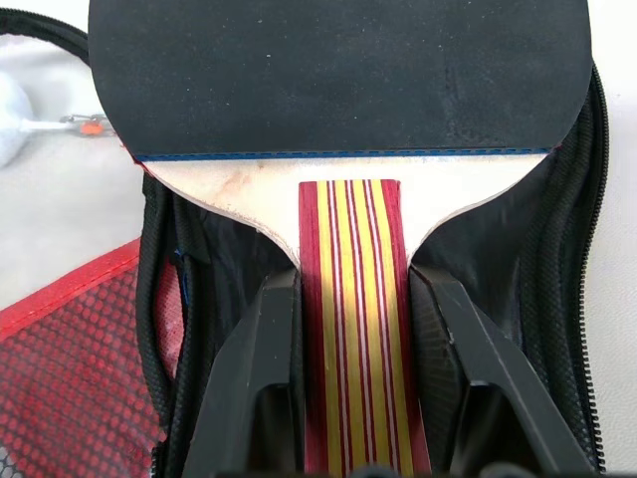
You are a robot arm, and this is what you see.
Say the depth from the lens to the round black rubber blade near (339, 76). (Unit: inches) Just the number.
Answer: 4.1
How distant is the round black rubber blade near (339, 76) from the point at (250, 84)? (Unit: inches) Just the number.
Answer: 0.9
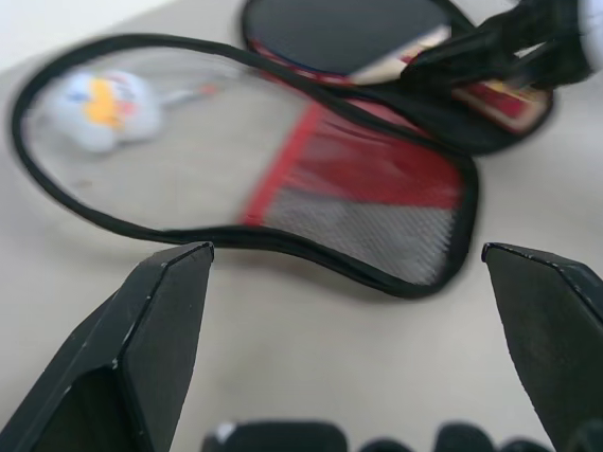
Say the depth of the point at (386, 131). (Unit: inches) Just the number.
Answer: 9.8
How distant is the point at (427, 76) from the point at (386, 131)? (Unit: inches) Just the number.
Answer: 1.9
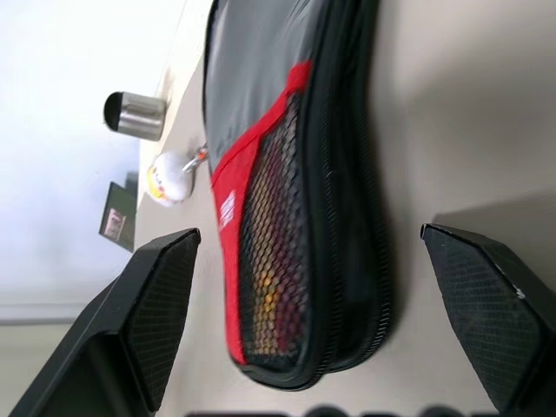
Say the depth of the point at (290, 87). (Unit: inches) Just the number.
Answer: 4.9
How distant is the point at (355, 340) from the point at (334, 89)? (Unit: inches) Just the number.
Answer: 3.2
